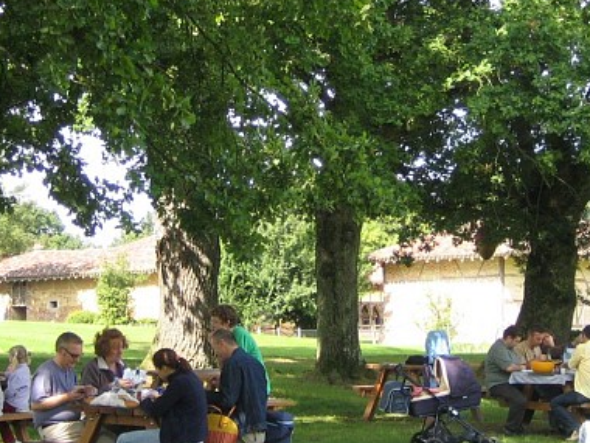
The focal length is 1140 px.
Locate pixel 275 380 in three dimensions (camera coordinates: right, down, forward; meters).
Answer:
(-0.36, 2.94, 21.32)

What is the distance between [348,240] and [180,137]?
1091cm

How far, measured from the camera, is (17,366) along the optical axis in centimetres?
1180

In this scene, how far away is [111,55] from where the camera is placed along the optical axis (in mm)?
9837

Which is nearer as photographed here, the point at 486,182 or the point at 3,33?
the point at 3,33

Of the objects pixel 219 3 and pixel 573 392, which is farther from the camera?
pixel 573 392

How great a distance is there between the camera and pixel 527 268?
23671 millimetres

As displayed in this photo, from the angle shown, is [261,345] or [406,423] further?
[261,345]

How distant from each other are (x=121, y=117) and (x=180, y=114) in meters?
0.54

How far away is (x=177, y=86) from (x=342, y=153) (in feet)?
8.63

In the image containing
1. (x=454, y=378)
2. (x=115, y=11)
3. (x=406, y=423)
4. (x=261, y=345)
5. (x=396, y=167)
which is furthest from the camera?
(x=261, y=345)

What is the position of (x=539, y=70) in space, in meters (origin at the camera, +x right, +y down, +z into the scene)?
(3.63, -2.24, 16.97)

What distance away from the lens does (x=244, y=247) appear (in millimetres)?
12218

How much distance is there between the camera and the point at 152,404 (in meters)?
8.73

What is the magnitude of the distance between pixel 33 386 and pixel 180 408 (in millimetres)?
2370

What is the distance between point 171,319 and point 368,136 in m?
4.53

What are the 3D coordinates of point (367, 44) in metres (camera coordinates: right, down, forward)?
(1.02, -2.51, 16.12)

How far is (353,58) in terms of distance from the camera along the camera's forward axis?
51.7 feet

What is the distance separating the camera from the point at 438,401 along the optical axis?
1264 cm

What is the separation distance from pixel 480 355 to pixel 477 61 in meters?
19.5

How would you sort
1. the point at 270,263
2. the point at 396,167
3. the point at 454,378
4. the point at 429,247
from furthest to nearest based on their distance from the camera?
the point at 270,263 > the point at 429,247 > the point at 396,167 > the point at 454,378

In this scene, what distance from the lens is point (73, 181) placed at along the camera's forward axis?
12.5 metres

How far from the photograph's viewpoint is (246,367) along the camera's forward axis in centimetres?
918
